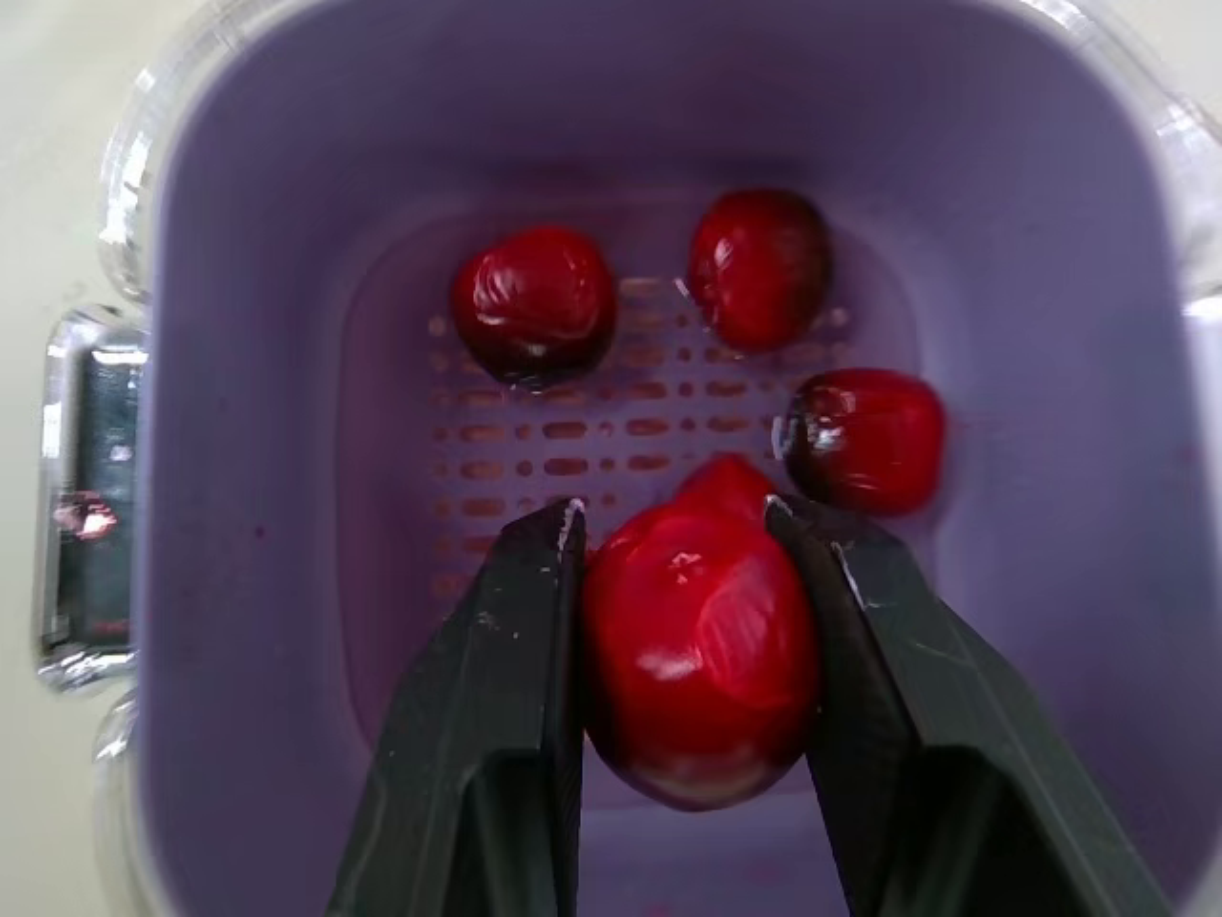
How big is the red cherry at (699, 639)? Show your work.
Real size ≈ 3.0 cm
Endpoints: (693, 511), (708, 809)
Size in pixels = √((708 - 693)² + (809 - 511)²) = 298 px
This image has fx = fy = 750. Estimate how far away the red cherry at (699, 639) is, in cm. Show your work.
Depth = focal length × real size / size in pixels = 750 × 3.0 / 298 = 7.6 cm
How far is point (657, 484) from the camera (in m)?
0.156
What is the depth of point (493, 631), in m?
0.066
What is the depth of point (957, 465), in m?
0.147
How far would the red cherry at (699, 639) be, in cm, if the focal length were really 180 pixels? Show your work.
Depth = focal length × real size / size in pixels = 180 × 3.0 / 298 = 1.8 cm
